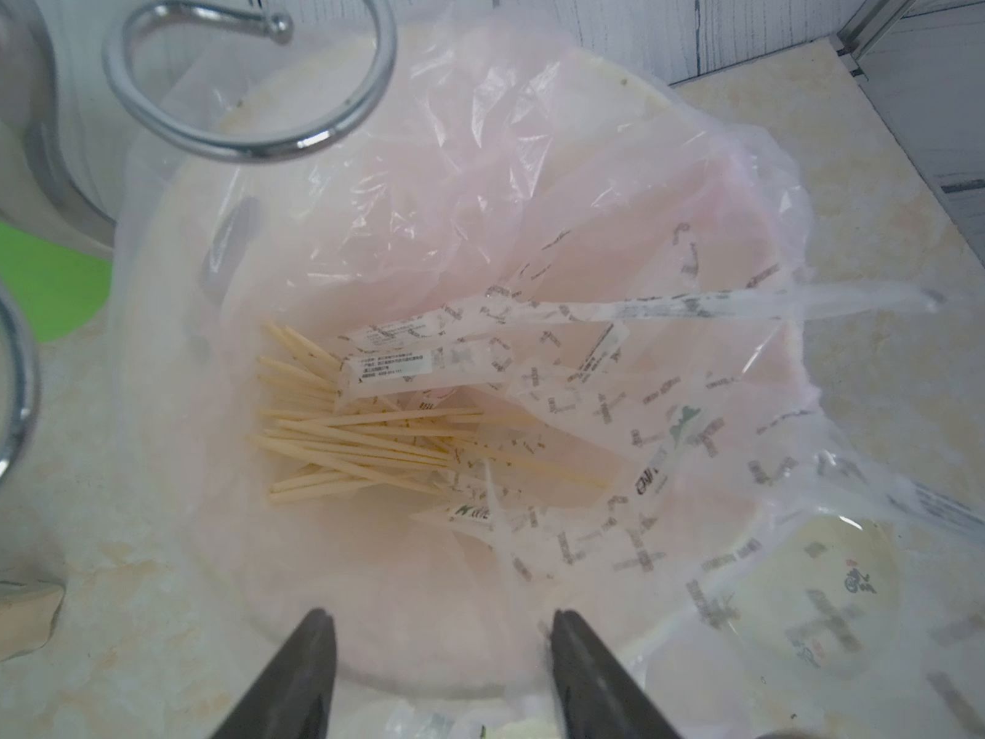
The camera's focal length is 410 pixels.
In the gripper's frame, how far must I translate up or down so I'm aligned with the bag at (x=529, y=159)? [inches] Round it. 4 in up.
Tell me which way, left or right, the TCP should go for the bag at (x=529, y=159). Right.
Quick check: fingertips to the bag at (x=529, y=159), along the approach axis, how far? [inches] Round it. 5 in.
